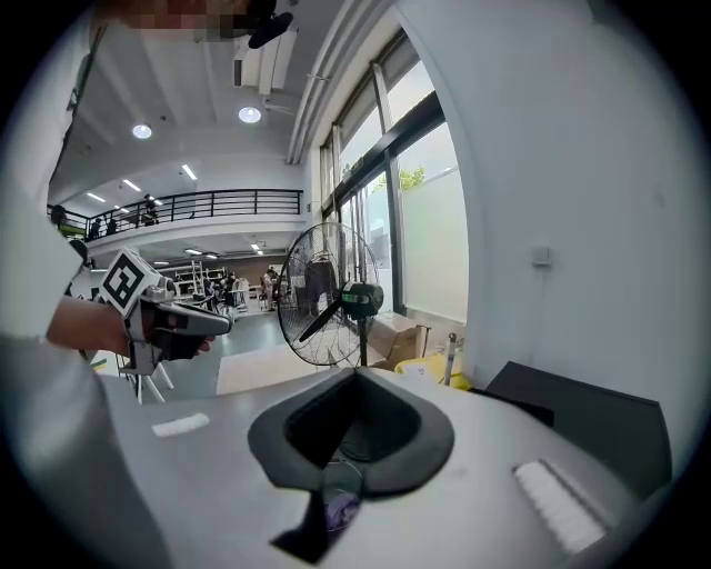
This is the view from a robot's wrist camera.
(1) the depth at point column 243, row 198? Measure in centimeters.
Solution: The camera is 388.3 centimeters from point column 243, row 198.
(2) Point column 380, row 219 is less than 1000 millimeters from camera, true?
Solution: nope
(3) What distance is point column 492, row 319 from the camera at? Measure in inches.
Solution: Looks like 28.3 inches.
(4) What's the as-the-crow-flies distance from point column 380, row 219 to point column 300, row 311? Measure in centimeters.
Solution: I'd say 171.5 centimeters.
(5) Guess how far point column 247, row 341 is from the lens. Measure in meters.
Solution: Depth: 2.608 meters.
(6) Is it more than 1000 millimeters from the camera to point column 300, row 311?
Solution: nope
